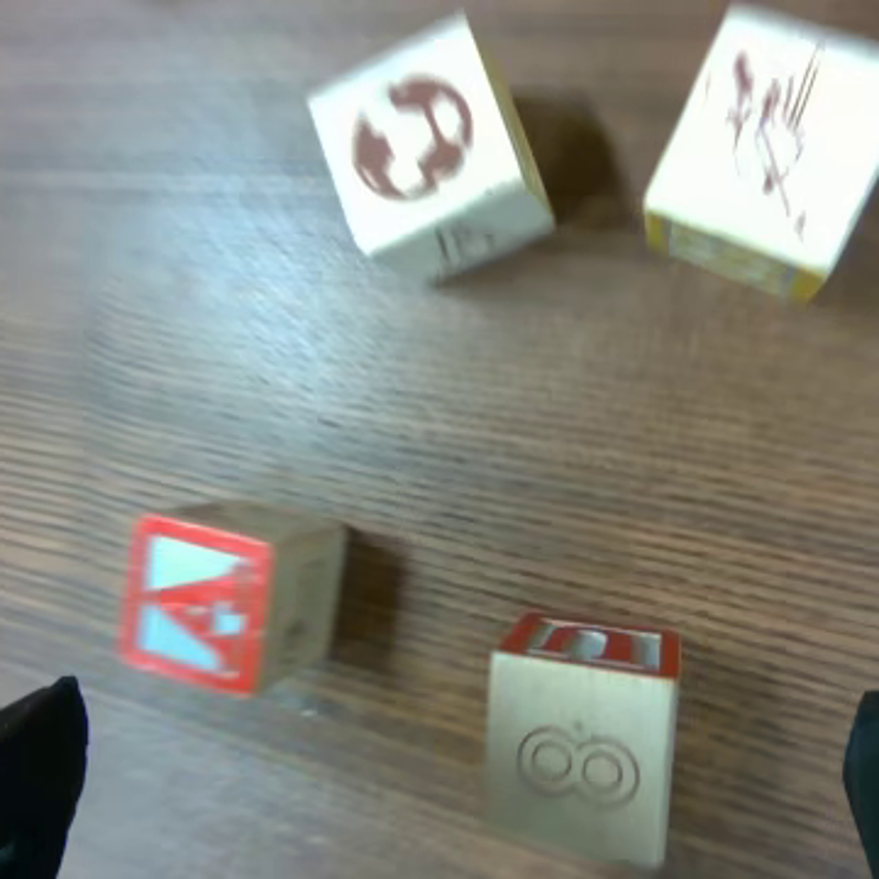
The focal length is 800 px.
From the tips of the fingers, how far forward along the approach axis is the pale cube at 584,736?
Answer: 2.1 cm ahead.
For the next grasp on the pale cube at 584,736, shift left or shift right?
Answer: Right, I think.
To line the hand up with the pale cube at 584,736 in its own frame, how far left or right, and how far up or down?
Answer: Shift 1.9 cm right and 2.2 cm down.
